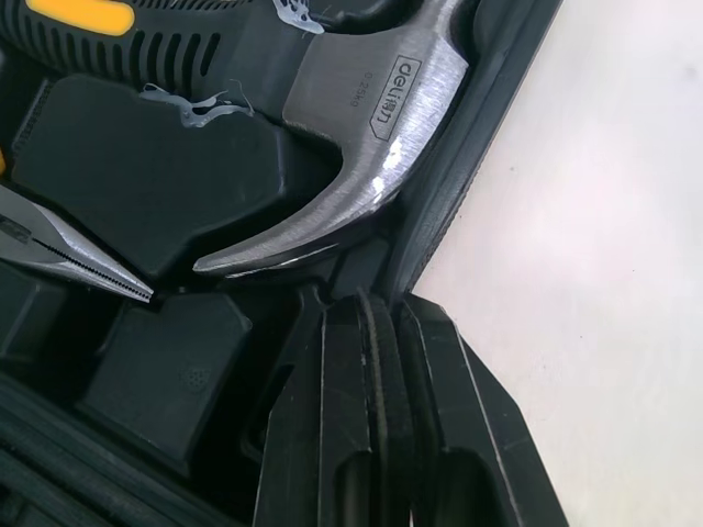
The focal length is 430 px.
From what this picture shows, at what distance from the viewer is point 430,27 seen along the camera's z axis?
89 millimetres

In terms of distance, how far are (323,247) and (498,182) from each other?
51 millimetres

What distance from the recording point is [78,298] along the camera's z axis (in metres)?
0.107

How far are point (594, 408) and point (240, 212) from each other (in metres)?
0.092

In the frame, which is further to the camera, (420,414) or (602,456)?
(602,456)

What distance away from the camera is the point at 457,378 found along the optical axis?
6.6 cm

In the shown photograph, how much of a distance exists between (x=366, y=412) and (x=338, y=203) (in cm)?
4.4

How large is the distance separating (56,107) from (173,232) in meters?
0.052

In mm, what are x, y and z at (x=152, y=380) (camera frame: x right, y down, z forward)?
(-44, 25, 94)

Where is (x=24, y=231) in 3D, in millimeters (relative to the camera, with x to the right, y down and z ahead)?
(-79, -9, 104)

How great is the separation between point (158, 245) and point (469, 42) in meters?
0.081

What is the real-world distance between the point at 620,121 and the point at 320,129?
7.6 cm

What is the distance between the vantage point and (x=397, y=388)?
2.60 inches

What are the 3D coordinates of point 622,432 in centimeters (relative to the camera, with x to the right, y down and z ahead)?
(6.2, 3.8, 9.7)

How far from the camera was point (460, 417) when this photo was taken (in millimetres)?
60

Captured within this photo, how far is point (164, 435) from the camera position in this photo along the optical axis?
3.47 inches

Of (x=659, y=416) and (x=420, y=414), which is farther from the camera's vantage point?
(x=659, y=416)

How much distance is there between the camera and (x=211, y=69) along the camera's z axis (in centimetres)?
10.3

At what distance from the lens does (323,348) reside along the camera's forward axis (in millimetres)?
73

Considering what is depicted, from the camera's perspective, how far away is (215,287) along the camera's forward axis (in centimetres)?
9.5

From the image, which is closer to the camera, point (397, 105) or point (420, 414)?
point (420, 414)
